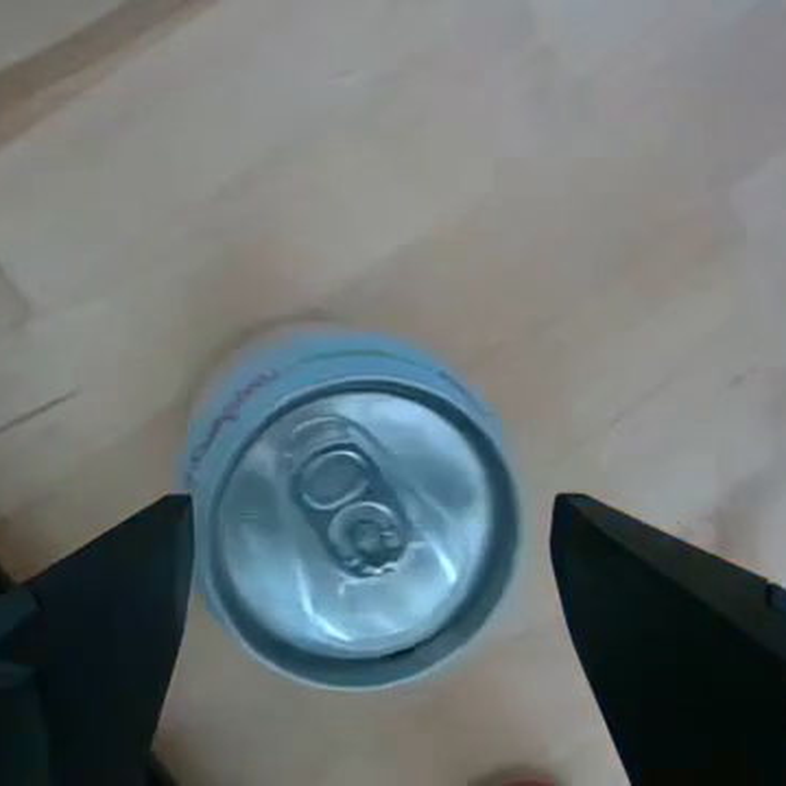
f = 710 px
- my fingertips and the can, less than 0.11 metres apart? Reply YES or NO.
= YES
